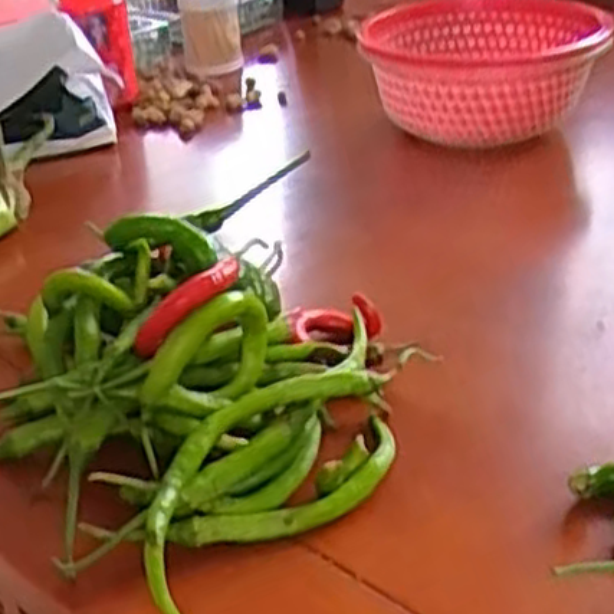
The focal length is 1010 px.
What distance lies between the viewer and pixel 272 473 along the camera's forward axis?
1.378 feet

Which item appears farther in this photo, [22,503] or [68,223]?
[68,223]

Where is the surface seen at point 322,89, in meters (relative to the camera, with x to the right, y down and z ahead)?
(0.014, -0.213, 1.013)

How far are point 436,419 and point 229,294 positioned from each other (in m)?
0.121

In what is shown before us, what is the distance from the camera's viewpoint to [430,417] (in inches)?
18.66

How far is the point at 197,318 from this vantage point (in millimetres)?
407

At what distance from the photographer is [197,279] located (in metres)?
0.417

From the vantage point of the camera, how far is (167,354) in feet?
1.332

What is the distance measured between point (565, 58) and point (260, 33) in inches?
19.09

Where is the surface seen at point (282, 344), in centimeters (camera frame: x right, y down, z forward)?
(-1.2, 1.8, 48.3)

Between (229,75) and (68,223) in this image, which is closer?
(68,223)

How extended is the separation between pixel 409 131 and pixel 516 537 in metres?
0.421

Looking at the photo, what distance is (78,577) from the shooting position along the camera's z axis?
0.377m

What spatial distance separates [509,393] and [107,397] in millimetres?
196

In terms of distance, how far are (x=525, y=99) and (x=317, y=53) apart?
38.1cm

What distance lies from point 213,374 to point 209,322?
0.052m

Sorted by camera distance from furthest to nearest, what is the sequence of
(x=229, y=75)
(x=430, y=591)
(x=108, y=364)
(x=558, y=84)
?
(x=229, y=75) → (x=558, y=84) → (x=108, y=364) → (x=430, y=591)

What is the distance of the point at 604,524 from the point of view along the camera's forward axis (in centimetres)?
40.9

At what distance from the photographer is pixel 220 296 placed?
1.369ft

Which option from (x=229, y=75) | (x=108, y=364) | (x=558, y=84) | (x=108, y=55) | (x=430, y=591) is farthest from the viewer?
(x=229, y=75)

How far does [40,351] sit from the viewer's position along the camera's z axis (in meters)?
0.445

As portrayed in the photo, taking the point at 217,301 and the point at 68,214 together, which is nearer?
the point at 217,301

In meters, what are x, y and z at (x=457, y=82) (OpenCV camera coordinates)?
(0.103, -0.154, 0.716)
